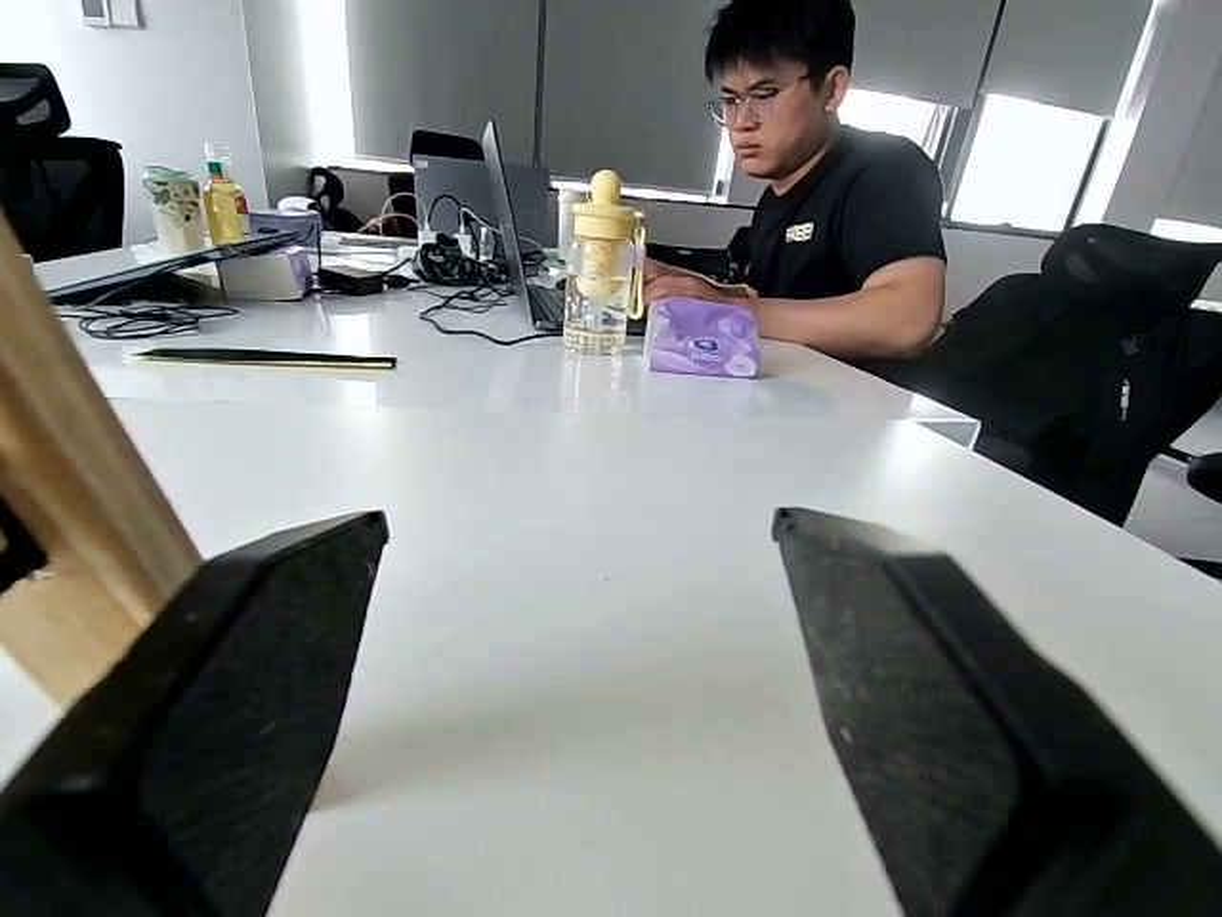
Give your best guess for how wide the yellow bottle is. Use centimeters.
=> It's about 8.4 cm across.
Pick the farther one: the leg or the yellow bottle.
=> The yellow bottle is the farther one.
